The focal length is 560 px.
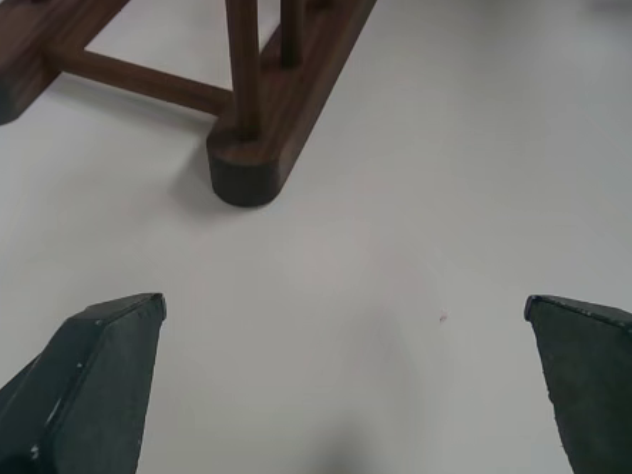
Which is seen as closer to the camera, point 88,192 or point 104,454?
point 104,454

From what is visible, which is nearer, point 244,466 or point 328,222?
point 244,466

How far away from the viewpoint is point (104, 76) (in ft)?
0.631

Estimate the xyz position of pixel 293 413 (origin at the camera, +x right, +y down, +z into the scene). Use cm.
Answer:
(-0.5, 4.2, 13.0)

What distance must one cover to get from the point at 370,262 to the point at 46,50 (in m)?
0.133

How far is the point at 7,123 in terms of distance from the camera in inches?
7.25

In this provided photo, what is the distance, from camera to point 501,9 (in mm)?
237

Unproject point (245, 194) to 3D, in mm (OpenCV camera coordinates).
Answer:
(-21, -12, 166)

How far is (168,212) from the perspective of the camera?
0.545 feet

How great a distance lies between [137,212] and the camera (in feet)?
0.541

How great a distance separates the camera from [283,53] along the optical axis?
184 mm

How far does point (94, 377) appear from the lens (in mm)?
70

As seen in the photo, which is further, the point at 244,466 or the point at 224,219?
the point at 224,219

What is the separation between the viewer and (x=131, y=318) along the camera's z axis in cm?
8.7

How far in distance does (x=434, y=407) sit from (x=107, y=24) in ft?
0.614

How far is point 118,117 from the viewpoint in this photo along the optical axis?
189 millimetres

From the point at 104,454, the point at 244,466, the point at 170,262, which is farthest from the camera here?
the point at 170,262

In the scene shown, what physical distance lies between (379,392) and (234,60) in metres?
0.093

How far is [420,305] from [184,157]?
8.8cm

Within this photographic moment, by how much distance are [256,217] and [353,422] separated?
0.067 m

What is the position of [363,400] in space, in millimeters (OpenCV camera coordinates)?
(11, 39, 133)

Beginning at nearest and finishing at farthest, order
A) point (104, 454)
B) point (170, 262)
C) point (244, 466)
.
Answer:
point (104, 454)
point (244, 466)
point (170, 262)

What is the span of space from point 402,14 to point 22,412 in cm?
21.4
